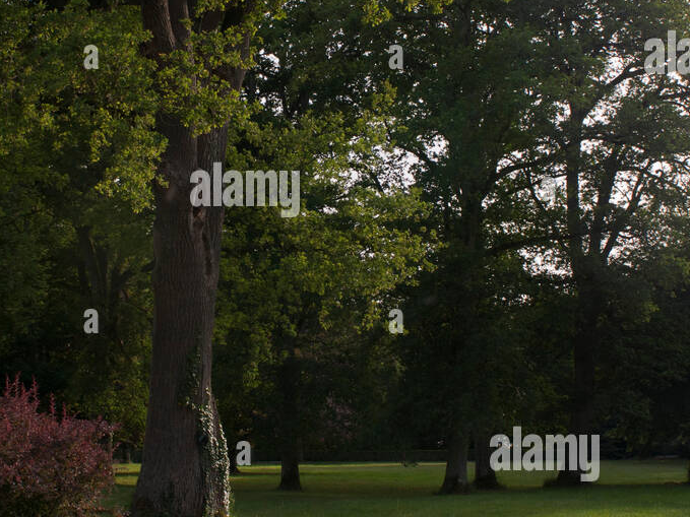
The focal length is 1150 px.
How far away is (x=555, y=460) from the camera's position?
1795 inches

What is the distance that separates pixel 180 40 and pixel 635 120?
19.9 m

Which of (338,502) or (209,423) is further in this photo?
(338,502)

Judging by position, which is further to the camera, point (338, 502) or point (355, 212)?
point (338, 502)

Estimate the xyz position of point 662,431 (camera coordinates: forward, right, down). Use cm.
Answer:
(4197, 1116, 610)

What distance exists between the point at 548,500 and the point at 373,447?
6.75m

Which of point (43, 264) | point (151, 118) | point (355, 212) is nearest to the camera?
point (151, 118)

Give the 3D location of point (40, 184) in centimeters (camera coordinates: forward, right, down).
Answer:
(3276, -884, -215)

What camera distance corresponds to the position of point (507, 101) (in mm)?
36272

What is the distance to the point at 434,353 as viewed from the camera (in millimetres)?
38751

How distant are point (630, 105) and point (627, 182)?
3955mm

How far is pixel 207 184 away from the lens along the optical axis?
75.3ft

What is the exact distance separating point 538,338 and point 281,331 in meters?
9.29

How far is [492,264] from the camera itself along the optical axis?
40.0m

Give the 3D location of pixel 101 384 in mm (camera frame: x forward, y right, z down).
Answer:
(39593, -8488, 4398)

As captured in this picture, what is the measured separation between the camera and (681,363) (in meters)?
40.5

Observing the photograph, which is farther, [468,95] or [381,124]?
[468,95]

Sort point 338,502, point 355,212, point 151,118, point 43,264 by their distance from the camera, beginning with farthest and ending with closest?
point 43,264, point 338,502, point 355,212, point 151,118

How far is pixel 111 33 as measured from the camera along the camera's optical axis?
18.7m

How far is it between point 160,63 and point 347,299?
16612mm

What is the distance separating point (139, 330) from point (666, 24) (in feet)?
69.2

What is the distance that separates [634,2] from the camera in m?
39.8

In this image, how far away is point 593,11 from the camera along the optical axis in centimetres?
4085
